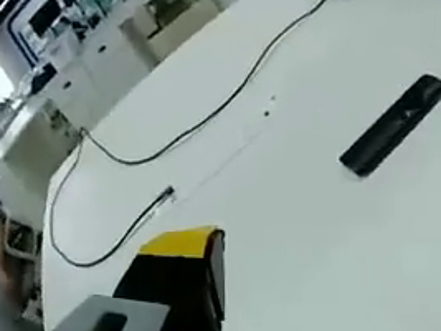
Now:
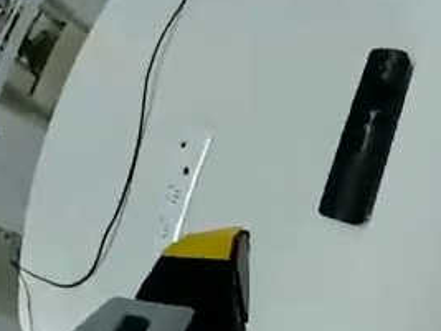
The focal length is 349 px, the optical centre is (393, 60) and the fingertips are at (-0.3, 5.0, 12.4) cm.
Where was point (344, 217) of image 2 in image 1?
[355, 169]
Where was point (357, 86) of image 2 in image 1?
[403, 94]
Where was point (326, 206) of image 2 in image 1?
[346, 158]
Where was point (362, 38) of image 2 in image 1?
[424, 66]
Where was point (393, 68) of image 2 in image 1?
[432, 91]
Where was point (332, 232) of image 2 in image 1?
[342, 177]
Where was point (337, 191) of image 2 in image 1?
[358, 151]
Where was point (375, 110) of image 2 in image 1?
[410, 111]
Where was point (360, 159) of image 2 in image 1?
[383, 137]
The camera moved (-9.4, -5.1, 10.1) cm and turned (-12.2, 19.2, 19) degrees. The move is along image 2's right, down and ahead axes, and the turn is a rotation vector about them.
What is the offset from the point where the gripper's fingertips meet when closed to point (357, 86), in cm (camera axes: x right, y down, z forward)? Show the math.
Same point in image 1: (403, 94)
Lens distortion: small
With the camera's turn undone = (403, 94) rotated by (12.2, -19.2, -19) degrees = (283, 35)
Shift in x = 283 - 357 = -74 px
Pixels from centre = 283 - 393 = -110 px
Depth = (focal length × move right - pixels from centre × move ahead) / shift = (349 × (-9.4) - (-110) × 10.1) / (-74) = (-3280.6 - (-1111)) / (-74) = -2169.6 / (-74) = 29.3 cm
Right of the camera = (x - centre x) × depth / focal length = (357 - 393) × 29.3 / 349 = -3.0 cm
Down from the camera = (y - centre y) × depth / focal length = (86 - 60) × 29.3 / 349 = 2.2 cm
Offset = (right, down, depth) - fingertips = (-3.0, 2.2, 29.3) - (-0.3, 5.0, 12.4) = (-2.7, -2.8, 16.9) cm
Would closing now pinch that exact spot? no
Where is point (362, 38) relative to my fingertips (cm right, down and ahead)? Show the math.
Same point in image 1: (424, 66)
Lens distortion: small
With the camera's turn undone = (424, 66) rotated by (12.2, -19.2, -19) degrees = (294, 0)
Shift in x = 294 - 362 = -68 px
Pixels from centre = 294 - 393 = -99 px
Depth = (focal length × move right - pixels from centre × move ahead) / shift = (349 × (-9.4) - (-99) × 10.1) / (-68) = (-3280.6 - (-999.9)) / (-68) = -2280.7 / (-68) = 33.5 cm
Right of the camera = (x - centre x) × depth / focal length = (362 - 393) × 33.5 / 349 = -3.0 cm
Down from the camera = (y - centre y) × depth / focal length = (38 - 60) × 33.5 / 349 = -2.1 cm
Offset = (right, down, depth) - fingertips = (-3.0, -2.1, 33.5) - (-0.3, 5.0, 12.4) = (-2.7, -7.1, 21.1) cm
Would closing now pinch that exact spot? no
